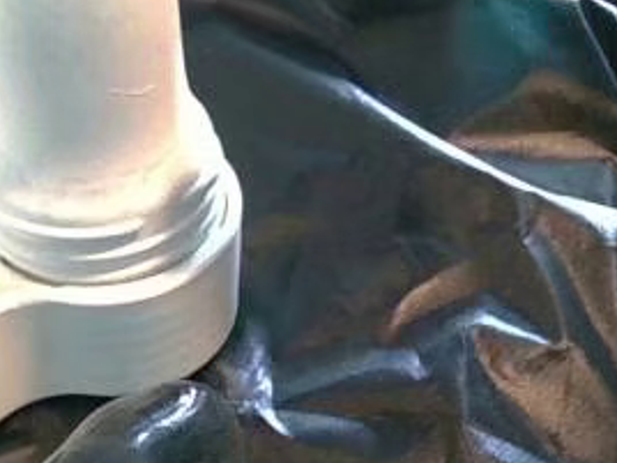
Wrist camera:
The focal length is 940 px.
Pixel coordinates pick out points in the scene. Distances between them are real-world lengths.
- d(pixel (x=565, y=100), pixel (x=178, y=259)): 13cm
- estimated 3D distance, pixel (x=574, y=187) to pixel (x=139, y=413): 17cm
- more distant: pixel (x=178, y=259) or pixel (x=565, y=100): Pixel (x=565, y=100)
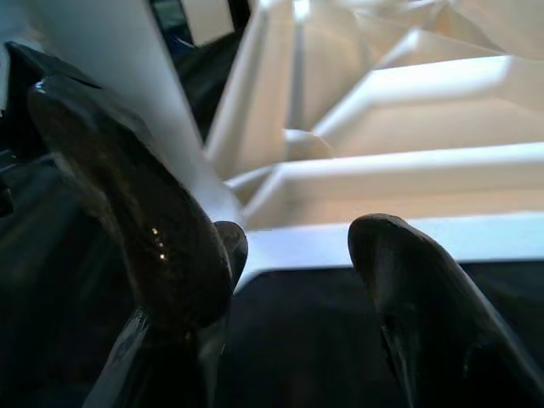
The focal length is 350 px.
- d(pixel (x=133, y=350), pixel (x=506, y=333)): 6cm
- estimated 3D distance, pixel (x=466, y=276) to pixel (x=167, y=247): 6cm
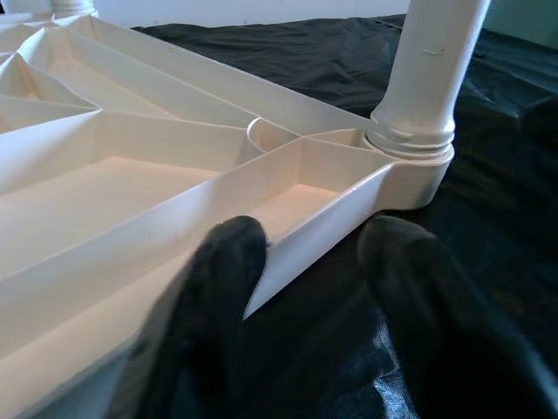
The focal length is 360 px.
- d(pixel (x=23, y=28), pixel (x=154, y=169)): 31cm
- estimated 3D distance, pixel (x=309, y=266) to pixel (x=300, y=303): 2cm
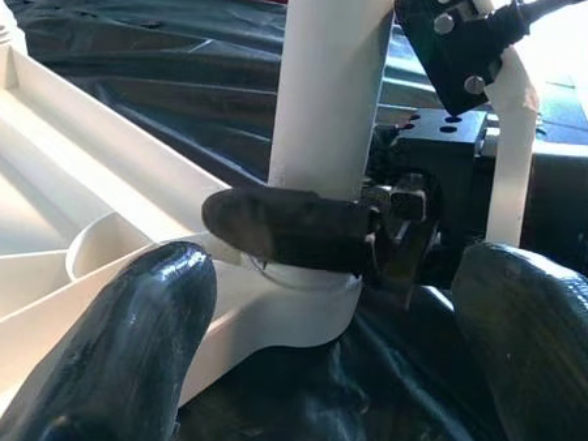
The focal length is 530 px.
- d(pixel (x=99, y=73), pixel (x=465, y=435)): 38cm
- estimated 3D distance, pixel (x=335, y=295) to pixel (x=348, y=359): 3cm
